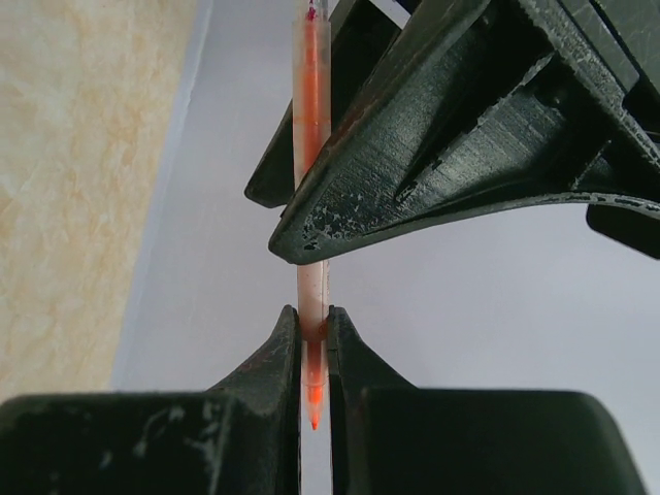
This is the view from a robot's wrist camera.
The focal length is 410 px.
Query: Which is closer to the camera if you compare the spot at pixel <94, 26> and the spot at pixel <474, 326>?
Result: The spot at pixel <94, 26>, I think.
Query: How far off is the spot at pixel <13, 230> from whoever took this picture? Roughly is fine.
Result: Maybe 369 mm.
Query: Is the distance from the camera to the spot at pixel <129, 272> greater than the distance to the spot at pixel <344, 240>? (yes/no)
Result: yes
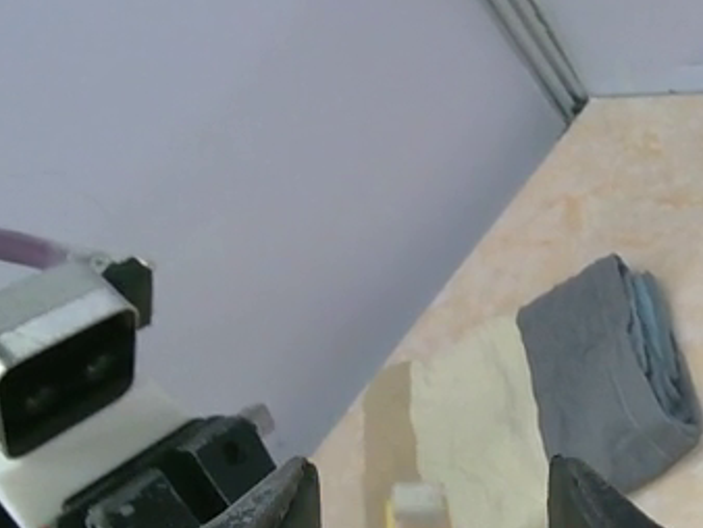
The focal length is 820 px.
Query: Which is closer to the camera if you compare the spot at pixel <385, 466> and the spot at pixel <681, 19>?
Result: The spot at pixel <385, 466>, I think.
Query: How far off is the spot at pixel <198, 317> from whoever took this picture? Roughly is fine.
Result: Maybe 809 mm.
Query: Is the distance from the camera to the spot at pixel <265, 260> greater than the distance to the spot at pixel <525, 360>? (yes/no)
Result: yes
